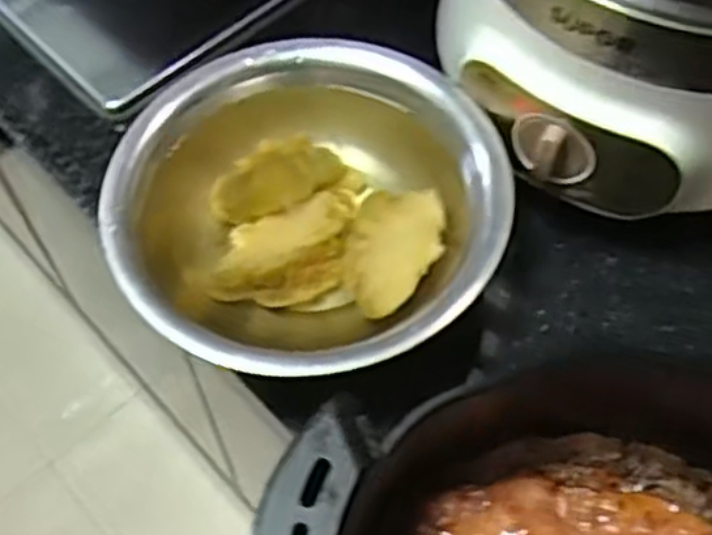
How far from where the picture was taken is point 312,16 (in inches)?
26.73

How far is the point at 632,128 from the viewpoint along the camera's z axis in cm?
48.7

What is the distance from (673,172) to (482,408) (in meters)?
0.17

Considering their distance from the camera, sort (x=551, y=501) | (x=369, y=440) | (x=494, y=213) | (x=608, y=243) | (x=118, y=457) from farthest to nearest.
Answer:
(x=118, y=457), (x=608, y=243), (x=494, y=213), (x=551, y=501), (x=369, y=440)

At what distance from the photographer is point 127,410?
1.31 m

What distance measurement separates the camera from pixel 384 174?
1.878ft

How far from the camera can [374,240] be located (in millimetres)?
520

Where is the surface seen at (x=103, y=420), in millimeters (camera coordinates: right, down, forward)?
(-376, 228, 1312)

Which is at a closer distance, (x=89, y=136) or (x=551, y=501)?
(x=551, y=501)

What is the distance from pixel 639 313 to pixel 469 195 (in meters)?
0.13

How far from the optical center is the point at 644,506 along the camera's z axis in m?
0.43

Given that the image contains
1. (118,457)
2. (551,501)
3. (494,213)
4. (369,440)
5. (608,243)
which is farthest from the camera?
(118,457)

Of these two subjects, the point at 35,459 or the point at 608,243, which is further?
the point at 35,459

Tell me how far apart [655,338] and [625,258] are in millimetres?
58

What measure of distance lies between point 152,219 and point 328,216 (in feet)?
0.34

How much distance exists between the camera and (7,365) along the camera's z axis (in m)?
1.38

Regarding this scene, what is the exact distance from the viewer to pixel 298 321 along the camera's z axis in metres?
0.52

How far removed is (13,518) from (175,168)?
918 mm

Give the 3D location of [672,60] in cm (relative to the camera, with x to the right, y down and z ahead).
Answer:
(16.8, -10.9, 48.3)

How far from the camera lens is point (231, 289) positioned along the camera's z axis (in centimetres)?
50.9

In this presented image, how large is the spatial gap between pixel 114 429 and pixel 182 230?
852 millimetres

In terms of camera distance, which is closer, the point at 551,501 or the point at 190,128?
the point at 551,501

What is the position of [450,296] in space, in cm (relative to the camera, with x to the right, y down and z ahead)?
(5.0, 1.5, 47.6)
